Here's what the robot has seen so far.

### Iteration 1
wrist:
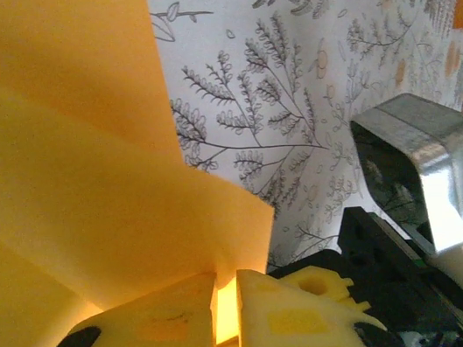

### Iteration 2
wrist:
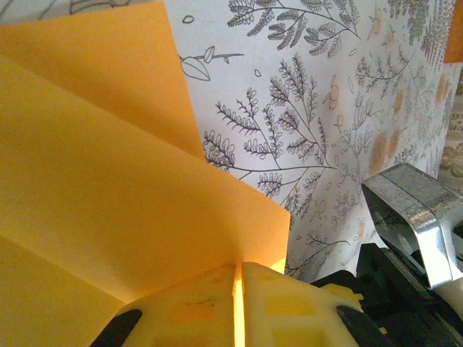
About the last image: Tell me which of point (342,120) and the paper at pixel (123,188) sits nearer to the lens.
The paper at pixel (123,188).
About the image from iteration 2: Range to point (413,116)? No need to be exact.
~0.30 m.
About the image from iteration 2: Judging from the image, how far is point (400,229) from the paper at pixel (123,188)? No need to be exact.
~0.12 m.
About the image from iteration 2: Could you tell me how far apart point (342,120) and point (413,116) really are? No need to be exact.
~0.18 m.
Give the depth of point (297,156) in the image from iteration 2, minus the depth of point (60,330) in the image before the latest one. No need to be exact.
0.06 m.
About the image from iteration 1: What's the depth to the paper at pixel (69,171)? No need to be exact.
~0.07 m.
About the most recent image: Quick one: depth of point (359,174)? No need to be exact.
~0.22 m.
